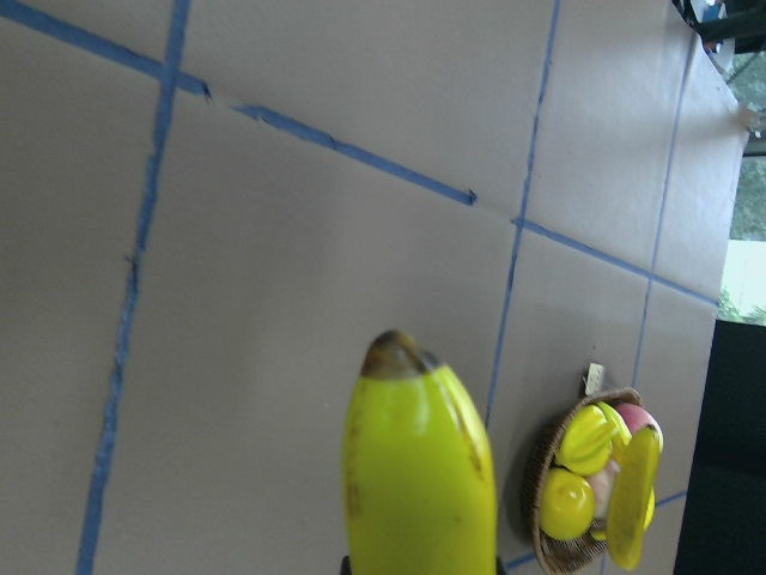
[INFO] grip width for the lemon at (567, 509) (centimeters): 6
